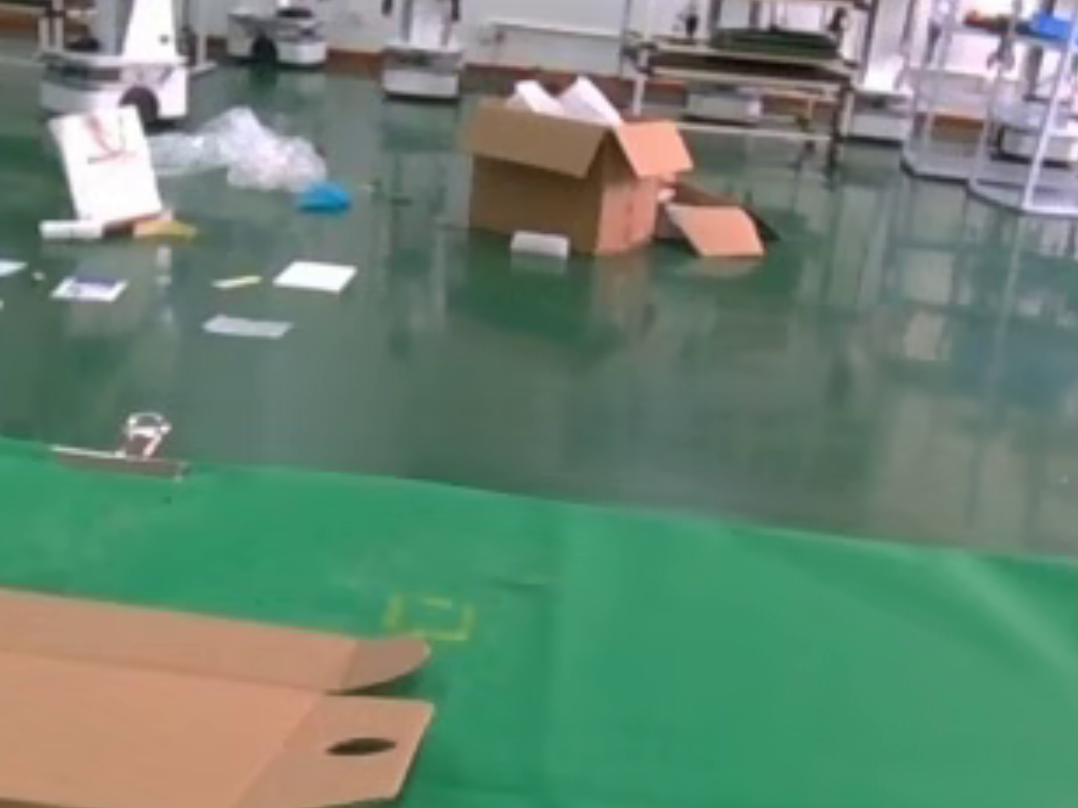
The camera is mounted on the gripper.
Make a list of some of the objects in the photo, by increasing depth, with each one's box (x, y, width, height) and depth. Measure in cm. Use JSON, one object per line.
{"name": "open cardboard box", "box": [462, 98, 231, 157], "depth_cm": 416.7}
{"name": "clear plastic bag", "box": [150, 108, 176, 84], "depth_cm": 489.7}

